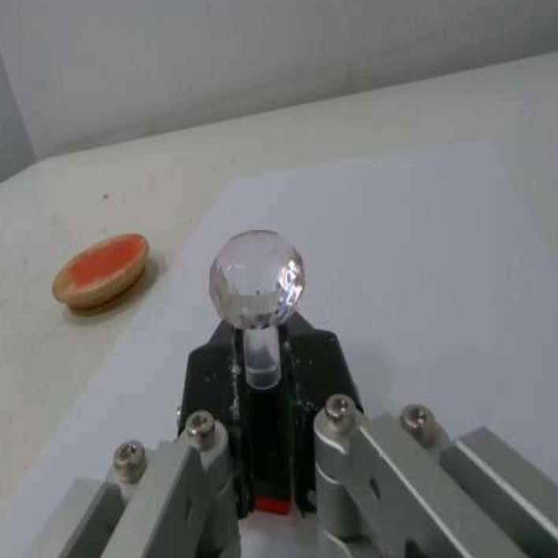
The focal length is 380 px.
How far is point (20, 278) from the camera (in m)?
0.32
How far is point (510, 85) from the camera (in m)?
0.36
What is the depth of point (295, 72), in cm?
52.3
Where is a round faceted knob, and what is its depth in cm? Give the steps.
Pixel: (256, 271)
Edge pixels: (210, 279), (303, 279)
Apparent span = 303 - 210 = 93 px
Physical span ≈ 2.7 cm
Distance from the camera = focal length × physical span / apparent span = 380 × 2.7 / 93 = 11.0 cm
